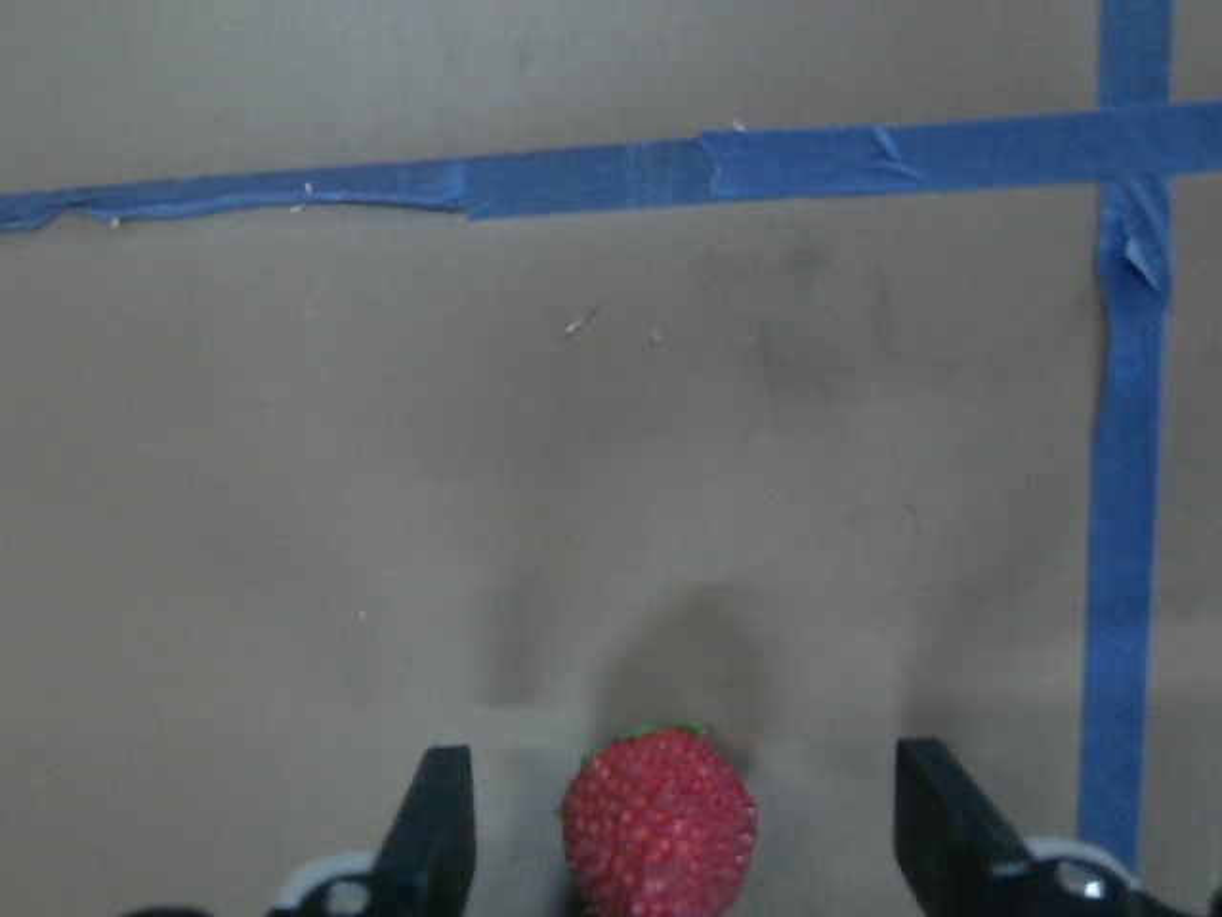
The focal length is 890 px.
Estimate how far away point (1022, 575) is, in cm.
14.5
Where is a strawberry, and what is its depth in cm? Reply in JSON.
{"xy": [659, 816], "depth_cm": 13.3}
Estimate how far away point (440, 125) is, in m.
0.14
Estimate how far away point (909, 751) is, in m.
0.15
